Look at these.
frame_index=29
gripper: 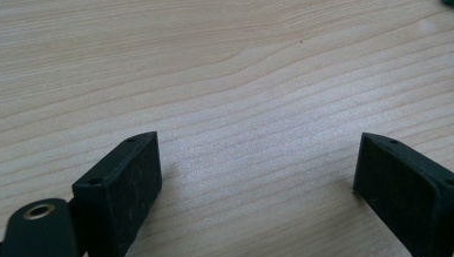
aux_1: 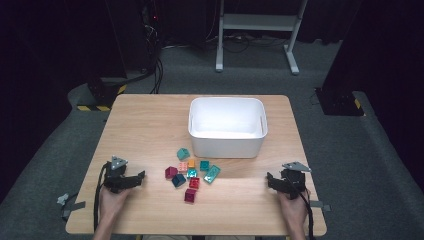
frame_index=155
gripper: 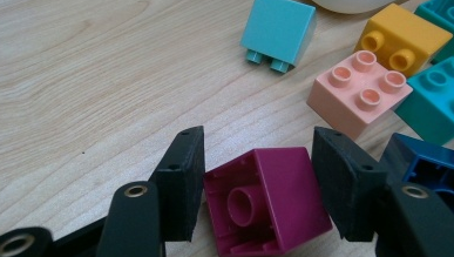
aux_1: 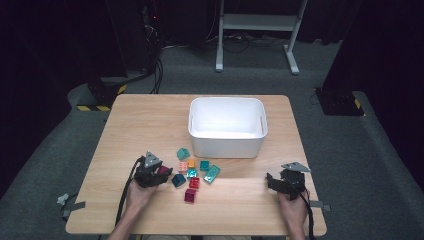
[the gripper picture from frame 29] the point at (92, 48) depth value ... 13.9 centimetres
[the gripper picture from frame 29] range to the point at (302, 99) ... 12.2 centimetres
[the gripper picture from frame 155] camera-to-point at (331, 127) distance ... 12.6 centimetres
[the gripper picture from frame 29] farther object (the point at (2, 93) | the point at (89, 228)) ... the point at (2, 93)
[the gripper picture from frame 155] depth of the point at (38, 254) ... 5.0 centimetres
